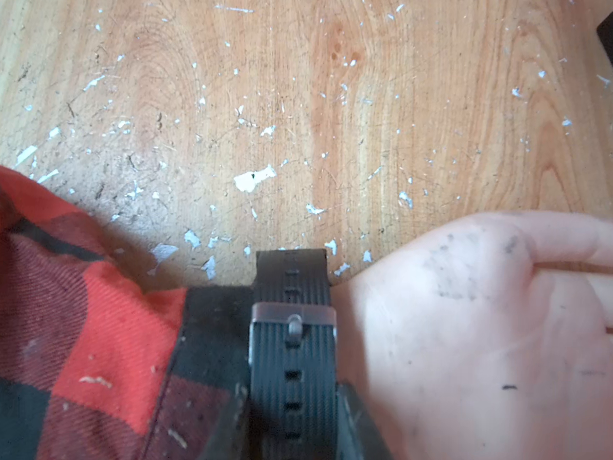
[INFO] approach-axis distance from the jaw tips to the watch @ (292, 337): 0.6 cm
